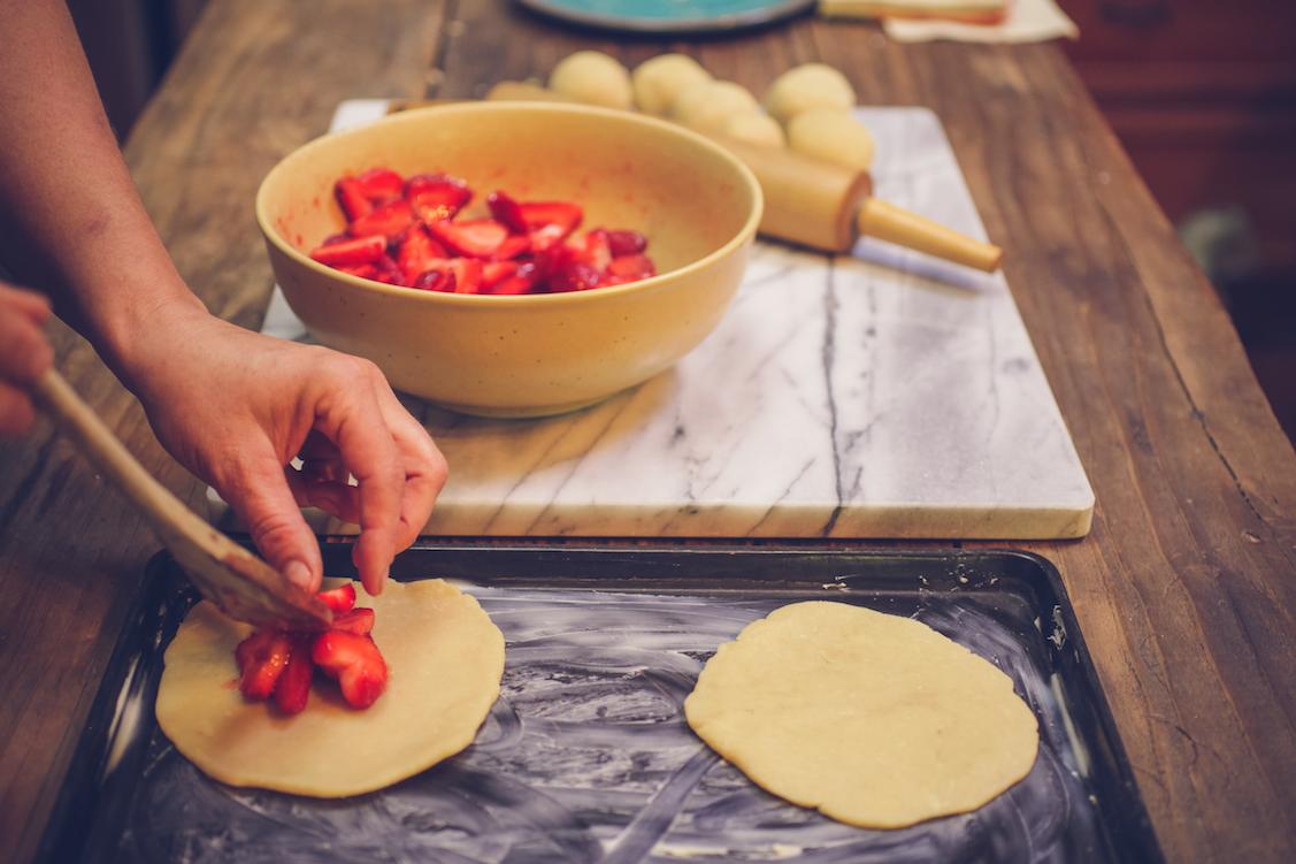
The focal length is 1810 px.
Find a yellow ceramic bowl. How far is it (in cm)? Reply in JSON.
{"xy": [529, 325], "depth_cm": 82.0}
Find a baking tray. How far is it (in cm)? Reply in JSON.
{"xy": [622, 723], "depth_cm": 74.4}
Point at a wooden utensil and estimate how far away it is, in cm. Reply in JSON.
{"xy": [820, 203], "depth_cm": 103.8}
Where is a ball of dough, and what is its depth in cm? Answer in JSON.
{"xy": [807, 91], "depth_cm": 117.4}
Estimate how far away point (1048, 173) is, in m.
1.196
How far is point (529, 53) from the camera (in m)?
1.350
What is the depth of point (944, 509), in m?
0.840
